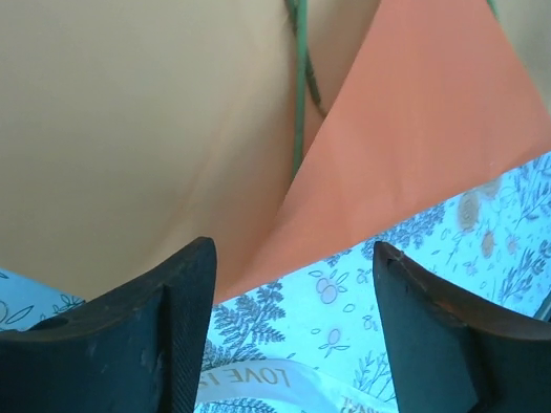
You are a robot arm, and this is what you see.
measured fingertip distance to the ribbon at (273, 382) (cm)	9.0
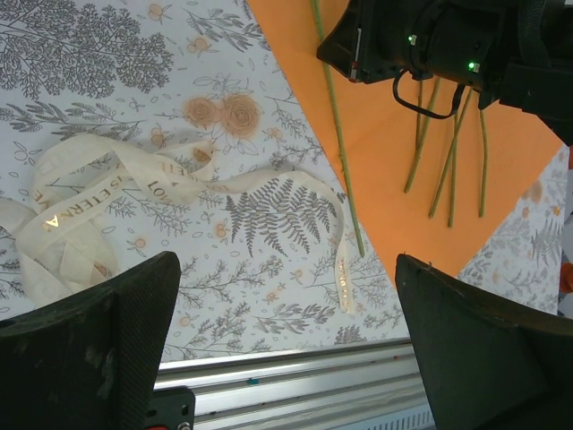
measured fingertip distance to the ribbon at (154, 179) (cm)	19.2
